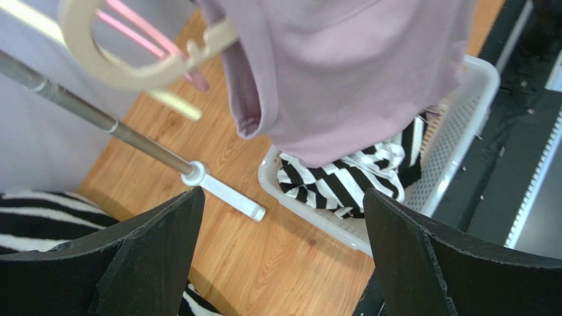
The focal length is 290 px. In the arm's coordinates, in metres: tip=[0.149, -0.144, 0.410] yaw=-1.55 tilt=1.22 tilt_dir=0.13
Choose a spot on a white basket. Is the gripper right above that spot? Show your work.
White basket: pixel (451, 132)
Spot straight below the gripper: (344, 235)
Offset right in the image ≈ 0.180 m
Offset up in the image ≈ 0.169 m
Image right, in the arm's axes = (cos(yaw), sin(yaw)) = (cos(-1.55), sin(-1.55)) = (0.021, -1.000)
Image up, in the arm's axes = (-sin(yaw), cos(yaw)) = (1.000, 0.021)
Move = offset right · image right + offset up · image up = 0.180 · (0.021, -1.000) + 0.169 · (1.000, 0.021) = (0.173, -0.176) m
New position = tip + move = (0.149, -0.144) + (0.173, -0.176) = (0.322, -0.320) m
Distance to move = √(0.173² + (-0.176)²) = 0.247 m
Lined up (within 0.02 m)? 0.247 ≥ 0.02, so no
